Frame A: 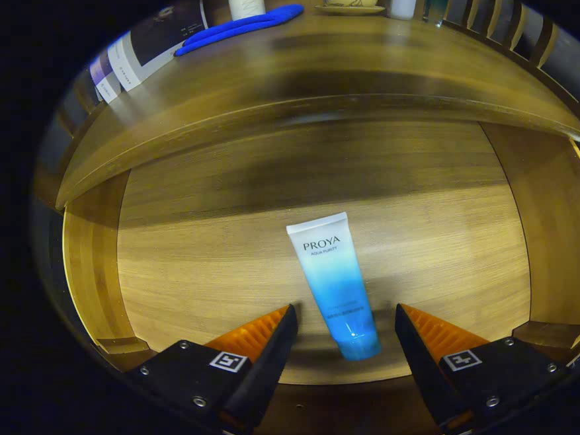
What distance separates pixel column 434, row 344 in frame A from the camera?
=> 68 millimetres.
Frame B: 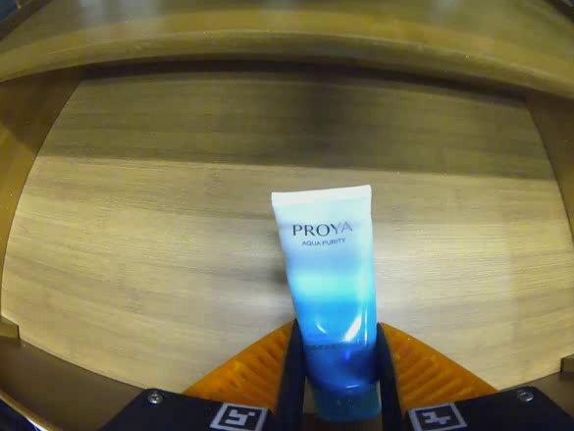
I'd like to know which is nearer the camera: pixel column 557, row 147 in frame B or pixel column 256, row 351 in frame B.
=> Pixel column 256, row 351 in frame B.
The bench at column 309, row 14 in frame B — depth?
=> 120 millimetres.
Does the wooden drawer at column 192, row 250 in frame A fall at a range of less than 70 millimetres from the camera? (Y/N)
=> N.
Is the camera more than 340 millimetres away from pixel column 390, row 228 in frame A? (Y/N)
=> N.
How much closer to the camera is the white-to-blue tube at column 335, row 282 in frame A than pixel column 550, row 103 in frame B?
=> 72 millimetres.
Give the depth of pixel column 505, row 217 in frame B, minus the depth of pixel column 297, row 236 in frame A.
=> 55 millimetres.
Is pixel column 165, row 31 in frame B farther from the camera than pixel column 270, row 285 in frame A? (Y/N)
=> N.
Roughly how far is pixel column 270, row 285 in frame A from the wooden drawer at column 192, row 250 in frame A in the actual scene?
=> 78 millimetres.
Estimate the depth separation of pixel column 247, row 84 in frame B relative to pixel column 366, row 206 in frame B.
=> 115 millimetres.
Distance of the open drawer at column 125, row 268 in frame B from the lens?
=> 180 millimetres.
